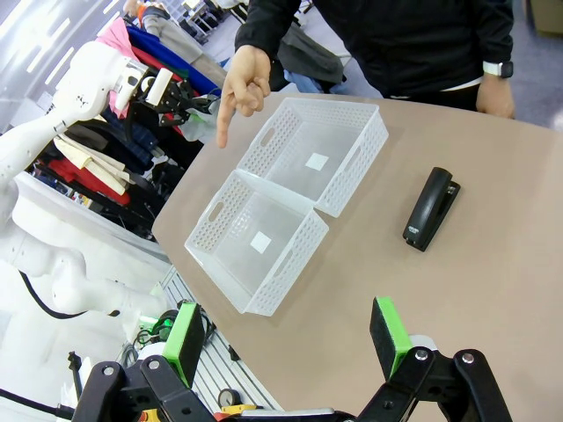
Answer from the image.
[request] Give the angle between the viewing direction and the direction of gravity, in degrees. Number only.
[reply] 50
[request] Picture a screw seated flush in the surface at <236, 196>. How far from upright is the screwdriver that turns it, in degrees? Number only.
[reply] 83
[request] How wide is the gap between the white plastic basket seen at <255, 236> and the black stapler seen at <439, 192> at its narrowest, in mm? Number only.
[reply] 151
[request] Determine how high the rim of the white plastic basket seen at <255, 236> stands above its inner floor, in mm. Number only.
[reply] 70
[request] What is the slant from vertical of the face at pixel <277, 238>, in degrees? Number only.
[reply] 88
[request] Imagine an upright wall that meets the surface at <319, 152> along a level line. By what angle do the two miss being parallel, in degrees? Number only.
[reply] 89
